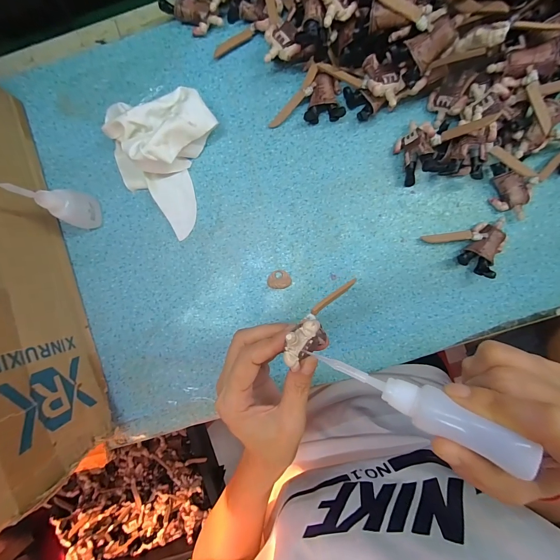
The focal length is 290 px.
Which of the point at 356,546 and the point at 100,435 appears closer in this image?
the point at 356,546

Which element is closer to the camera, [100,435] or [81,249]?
[100,435]

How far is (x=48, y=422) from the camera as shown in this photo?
23.0 cm

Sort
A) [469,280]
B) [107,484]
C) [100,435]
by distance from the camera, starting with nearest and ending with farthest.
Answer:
1. [100,435]
2. [469,280]
3. [107,484]

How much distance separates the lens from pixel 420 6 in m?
0.23

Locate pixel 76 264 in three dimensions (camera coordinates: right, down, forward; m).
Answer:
(-0.221, -0.017, 0.313)

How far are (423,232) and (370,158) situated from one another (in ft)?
0.31

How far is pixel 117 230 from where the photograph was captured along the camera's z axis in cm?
31.2

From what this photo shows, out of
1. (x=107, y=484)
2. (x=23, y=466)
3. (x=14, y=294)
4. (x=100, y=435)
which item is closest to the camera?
(x=23, y=466)

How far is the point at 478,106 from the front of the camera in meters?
0.27

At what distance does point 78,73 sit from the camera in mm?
309

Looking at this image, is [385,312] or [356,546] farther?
[385,312]

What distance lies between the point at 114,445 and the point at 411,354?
1.093 feet

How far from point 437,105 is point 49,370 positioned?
431 mm

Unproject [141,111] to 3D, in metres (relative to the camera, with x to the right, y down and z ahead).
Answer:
(-0.131, -0.159, 0.273)

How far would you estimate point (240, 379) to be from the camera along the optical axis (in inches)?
7.69

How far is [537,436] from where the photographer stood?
0.393ft

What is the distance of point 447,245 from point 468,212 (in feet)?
0.13

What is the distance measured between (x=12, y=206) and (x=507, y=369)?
387 millimetres

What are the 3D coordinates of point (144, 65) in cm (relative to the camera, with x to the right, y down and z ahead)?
(-14.3, -22.7, 30.6)

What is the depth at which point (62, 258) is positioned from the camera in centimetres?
30.2

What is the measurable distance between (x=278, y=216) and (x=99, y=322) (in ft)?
0.74

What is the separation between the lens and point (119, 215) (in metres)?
0.31
